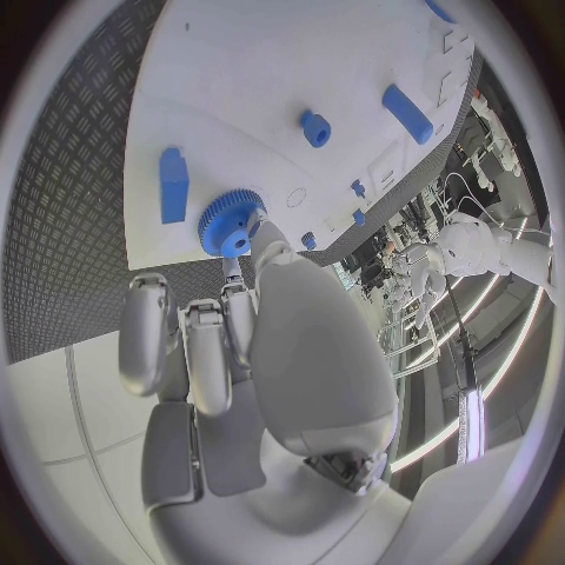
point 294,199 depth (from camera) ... 154 millimeters
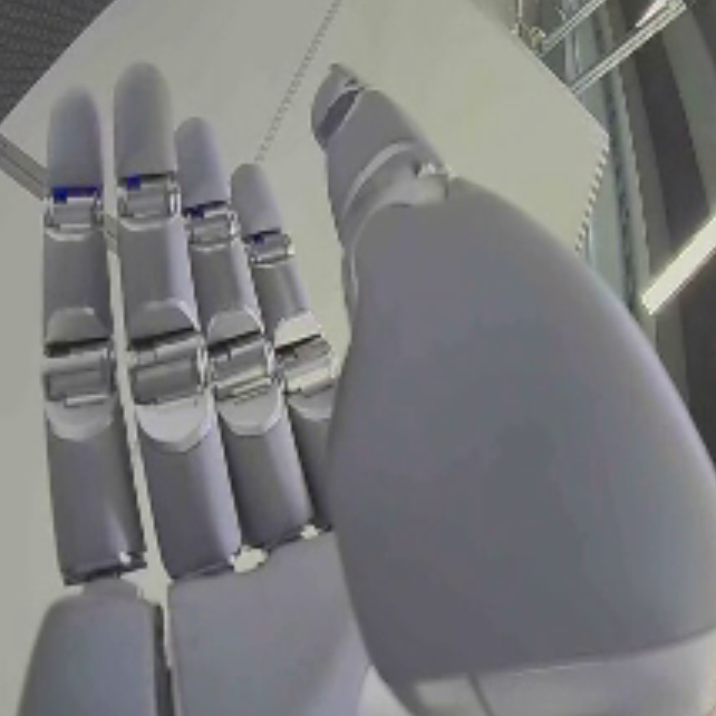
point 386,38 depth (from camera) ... 1125 millimeters
